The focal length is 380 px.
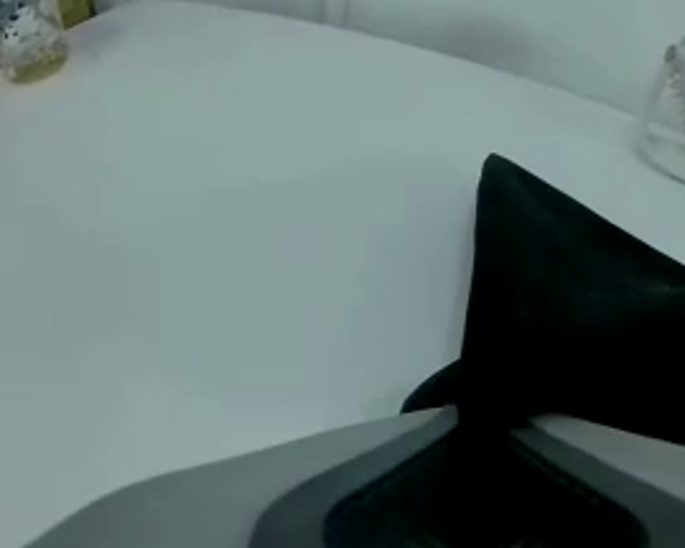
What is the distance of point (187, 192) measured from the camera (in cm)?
24.9

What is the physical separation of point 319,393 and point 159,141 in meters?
0.21

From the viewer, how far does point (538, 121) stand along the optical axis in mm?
316

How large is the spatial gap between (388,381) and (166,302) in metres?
0.12

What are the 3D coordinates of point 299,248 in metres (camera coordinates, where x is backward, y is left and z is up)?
(-0.226, 0.025, 0.014)

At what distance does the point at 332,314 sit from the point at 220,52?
31.1 cm

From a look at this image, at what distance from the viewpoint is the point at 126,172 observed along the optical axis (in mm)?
258

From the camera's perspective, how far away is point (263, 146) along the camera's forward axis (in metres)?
0.28

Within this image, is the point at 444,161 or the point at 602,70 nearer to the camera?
the point at 444,161

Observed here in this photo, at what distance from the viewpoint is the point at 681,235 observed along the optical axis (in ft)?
0.76

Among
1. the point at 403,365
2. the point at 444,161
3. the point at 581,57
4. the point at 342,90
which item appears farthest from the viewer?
the point at 581,57

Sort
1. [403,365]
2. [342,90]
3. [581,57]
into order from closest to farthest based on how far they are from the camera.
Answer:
[403,365]
[342,90]
[581,57]

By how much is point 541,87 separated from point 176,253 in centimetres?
39.3

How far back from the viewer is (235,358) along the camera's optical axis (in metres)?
0.19

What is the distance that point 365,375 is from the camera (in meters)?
0.18

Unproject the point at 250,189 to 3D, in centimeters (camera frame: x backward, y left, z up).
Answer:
(-25.1, 5.9, 5.2)

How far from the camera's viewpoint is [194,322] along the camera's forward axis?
0.20 m

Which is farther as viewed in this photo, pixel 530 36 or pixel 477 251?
pixel 530 36

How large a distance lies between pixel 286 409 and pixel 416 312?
0.08 m

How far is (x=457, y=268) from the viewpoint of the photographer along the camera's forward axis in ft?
0.71

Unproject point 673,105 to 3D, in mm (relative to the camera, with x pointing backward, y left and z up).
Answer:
(-232, -283, 147)

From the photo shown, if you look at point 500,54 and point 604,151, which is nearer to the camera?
point 604,151

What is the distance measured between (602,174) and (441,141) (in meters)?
0.15
